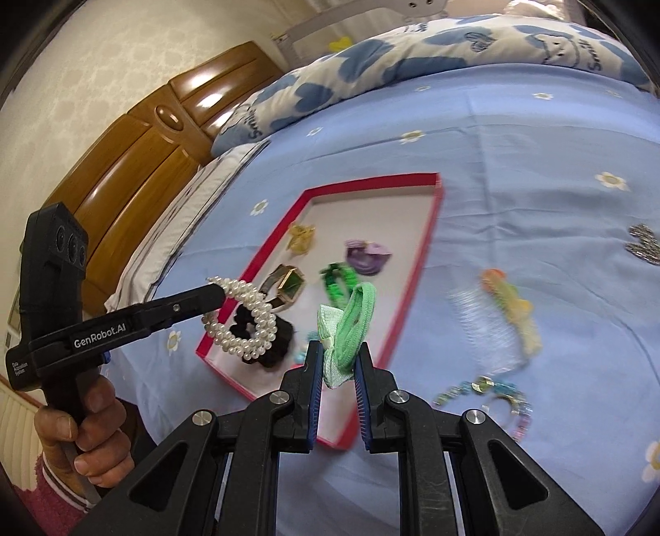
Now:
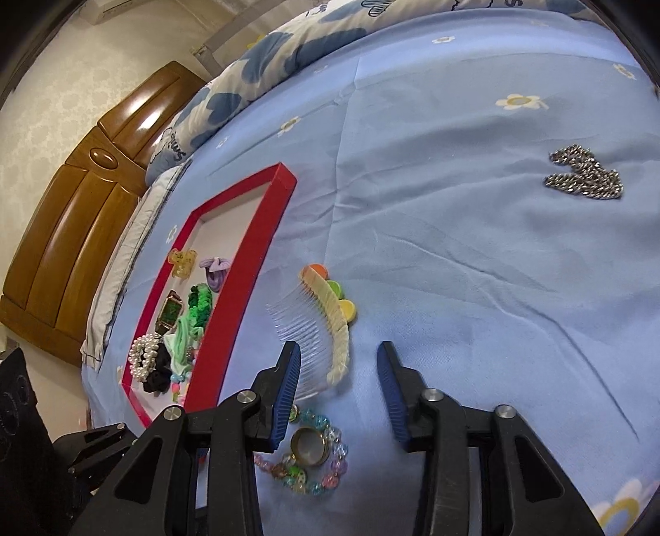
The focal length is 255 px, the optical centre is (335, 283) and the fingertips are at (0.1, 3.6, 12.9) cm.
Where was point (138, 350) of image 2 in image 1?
[237, 319]
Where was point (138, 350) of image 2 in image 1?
[238, 319]
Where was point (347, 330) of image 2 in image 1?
[530, 320]
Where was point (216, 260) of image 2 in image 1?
[370, 244]
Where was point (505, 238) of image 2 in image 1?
[607, 278]
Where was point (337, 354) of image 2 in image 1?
[528, 336]
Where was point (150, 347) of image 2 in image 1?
[263, 318]
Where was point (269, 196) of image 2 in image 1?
[436, 201]
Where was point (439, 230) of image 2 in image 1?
[574, 265]
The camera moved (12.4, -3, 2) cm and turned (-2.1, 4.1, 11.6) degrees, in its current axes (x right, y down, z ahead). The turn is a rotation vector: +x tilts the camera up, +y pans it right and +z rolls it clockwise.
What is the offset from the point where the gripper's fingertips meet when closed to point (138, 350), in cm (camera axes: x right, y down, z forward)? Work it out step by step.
Same point in image 1: (237, 319)
Lens distortion: too large to triangulate
Depth by eye: about 22.9 cm
Right of the camera: about -23.7 cm
Down from the camera: about 8.1 cm
Offset = (right, down, depth) - fingertips = (-23.7, 8.1, 22.9) - (0.1, 3.6, 12.9) = (-23.8, 4.5, 10.0) cm
If I closed now, would that point be between the fingertips? no
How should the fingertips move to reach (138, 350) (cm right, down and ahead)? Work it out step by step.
Same point in image 1: (238, 319)
Lens distortion: too large to triangulate
Depth by eye: about 22.9 cm
Right of the camera: about -23.6 cm
Down from the camera: about 8.0 cm
Offset = (right, down, depth) - fingertips = (-23.6, 8.0, 22.9) - (0.1, 3.6, 12.9) = (-23.7, 4.4, 10.0) cm
If I closed now, would that point be between the fingertips? no
